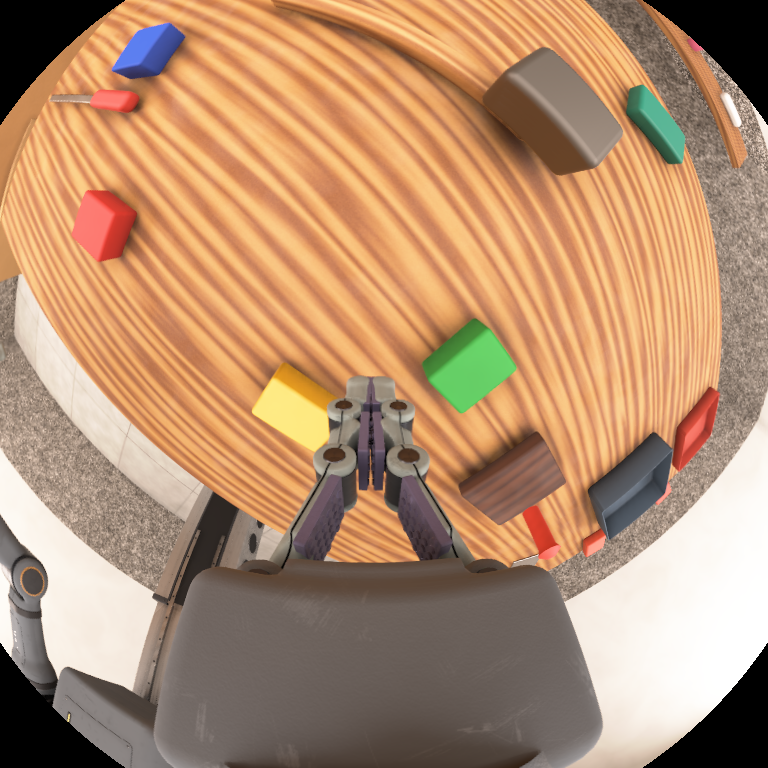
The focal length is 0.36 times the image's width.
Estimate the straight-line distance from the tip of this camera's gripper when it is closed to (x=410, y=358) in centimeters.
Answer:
12.9

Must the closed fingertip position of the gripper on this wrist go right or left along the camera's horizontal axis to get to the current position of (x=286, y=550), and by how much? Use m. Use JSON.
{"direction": "left", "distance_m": 0.020}

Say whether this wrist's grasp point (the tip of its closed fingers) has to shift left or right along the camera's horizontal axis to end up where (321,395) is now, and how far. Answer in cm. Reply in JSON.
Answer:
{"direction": "left", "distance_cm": 5.1}

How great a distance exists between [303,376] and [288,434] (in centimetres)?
5.6

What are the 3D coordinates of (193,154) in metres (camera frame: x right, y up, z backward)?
(-0.174, 0.210, -0.150)

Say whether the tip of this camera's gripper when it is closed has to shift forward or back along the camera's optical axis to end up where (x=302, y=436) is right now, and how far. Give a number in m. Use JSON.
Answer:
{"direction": "forward", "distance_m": 0.110}

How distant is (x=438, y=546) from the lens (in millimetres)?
64

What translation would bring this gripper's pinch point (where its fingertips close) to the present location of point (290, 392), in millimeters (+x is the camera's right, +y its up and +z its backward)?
(-72, 6, -88)

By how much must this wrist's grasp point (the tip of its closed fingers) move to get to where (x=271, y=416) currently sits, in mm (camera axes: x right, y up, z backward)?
(-95, -16, -98)

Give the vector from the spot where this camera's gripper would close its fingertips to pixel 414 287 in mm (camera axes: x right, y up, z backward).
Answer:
(33, 96, -88)

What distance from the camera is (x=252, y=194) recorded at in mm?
179

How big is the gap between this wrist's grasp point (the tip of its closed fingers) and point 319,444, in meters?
0.134

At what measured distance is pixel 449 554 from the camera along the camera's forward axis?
6.6 centimetres

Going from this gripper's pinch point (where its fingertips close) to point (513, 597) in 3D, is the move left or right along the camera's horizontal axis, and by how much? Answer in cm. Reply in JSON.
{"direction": "right", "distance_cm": 3.0}

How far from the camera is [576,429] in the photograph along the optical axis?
1.041ft

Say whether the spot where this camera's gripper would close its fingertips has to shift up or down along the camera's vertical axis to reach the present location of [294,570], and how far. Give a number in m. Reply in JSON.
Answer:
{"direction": "down", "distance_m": 0.025}

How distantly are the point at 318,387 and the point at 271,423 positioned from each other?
0.185 feet

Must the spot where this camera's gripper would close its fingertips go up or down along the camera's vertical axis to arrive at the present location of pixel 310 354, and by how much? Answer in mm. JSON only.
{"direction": "up", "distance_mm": 41}

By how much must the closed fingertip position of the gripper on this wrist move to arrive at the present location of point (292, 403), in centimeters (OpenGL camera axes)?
(-7.2, -0.4, -9.3)

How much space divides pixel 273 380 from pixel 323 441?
0.074 meters
